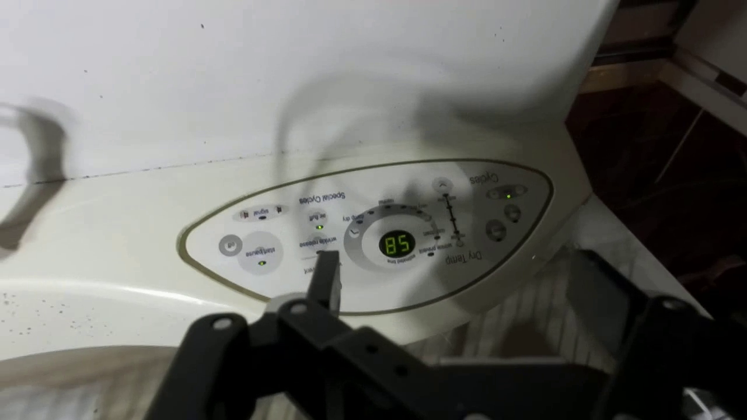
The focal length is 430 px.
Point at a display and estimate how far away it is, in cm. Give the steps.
Position in the image: (397, 244)
Opposite edges: (380, 248), (414, 239)
Span in the image = √((414 - 380)² + (248 - 239)²) = 35 px
Physical span ≈ 3.2 cm
Distance = focal length · physical span / span in the image = 430 · 3.2 / 35 = 39.3 cm
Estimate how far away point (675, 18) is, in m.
1.173
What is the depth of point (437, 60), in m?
0.377
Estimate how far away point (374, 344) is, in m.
0.093
